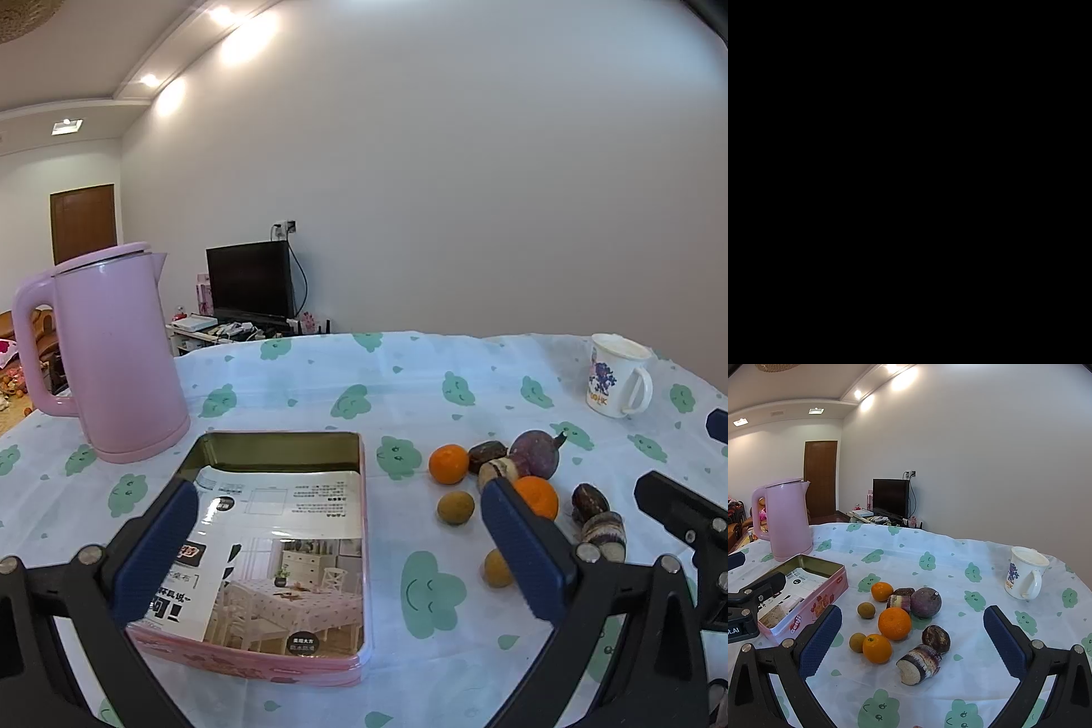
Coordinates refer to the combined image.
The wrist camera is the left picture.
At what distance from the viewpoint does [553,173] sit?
1051 millimetres

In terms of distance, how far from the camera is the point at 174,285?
2714mm

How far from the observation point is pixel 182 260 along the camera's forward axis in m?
2.531

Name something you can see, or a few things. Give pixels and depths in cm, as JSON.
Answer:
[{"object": "pink kettle", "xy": [113, 358], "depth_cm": 27.7}]

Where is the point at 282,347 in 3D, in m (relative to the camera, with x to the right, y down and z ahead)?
(-0.116, -0.023, 0.476)

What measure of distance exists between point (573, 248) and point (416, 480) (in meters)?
1.264

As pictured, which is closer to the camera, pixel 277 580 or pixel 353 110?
pixel 277 580

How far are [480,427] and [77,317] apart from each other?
0.453 meters

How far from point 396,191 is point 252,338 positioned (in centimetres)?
107.8

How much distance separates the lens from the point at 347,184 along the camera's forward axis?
1.551 meters

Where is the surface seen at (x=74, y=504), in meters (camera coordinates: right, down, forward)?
(-0.281, 0.134, 0.222)

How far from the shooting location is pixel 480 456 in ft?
0.962

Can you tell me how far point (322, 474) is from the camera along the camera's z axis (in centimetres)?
30.1

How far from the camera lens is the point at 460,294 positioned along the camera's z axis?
144.1cm

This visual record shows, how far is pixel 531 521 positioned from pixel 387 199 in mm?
1619

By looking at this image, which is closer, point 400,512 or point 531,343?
point 400,512

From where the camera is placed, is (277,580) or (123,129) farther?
(123,129)

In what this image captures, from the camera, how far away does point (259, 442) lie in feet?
0.960
